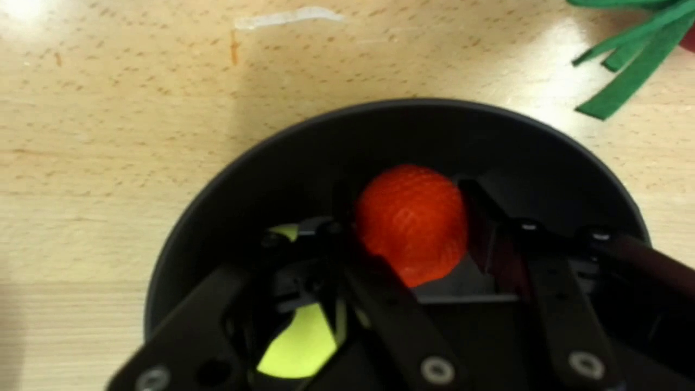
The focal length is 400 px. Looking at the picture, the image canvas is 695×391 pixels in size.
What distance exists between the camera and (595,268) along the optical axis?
115mm

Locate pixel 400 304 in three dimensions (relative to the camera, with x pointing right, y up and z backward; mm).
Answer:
(11, -23, -84)

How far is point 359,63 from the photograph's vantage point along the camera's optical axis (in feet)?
0.534

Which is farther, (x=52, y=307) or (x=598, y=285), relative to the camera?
(x=52, y=307)

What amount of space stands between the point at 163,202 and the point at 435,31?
0.451 feet

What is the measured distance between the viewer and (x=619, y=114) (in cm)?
18.0

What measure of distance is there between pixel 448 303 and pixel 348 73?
0.348 ft

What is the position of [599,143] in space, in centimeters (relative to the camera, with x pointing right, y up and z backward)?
(11.5, 2.5, -18.4)

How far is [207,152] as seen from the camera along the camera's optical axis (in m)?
0.171

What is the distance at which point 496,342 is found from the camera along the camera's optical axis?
0.270 ft

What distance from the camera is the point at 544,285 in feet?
0.295

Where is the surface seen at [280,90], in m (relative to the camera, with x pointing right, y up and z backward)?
(-0.028, 0.044, -0.164)

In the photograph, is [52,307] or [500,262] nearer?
[500,262]

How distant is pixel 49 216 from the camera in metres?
0.175

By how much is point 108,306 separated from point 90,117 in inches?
3.60

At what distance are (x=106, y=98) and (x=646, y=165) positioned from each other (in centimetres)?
24.2

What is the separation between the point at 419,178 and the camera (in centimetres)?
14.5

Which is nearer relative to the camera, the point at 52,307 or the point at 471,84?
the point at 471,84

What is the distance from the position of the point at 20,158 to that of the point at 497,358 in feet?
0.633

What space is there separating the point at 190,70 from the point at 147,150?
3.9 centimetres

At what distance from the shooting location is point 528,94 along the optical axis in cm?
17.3

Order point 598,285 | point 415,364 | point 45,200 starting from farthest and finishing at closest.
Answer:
point 45,200 > point 598,285 > point 415,364

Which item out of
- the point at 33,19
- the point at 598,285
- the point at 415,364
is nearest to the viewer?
the point at 415,364
